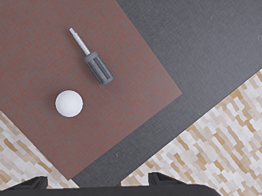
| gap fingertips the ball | 232 mm |
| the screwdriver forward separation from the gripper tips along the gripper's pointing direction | 242 mm |
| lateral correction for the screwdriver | Left |
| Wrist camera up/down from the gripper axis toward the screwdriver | Up |
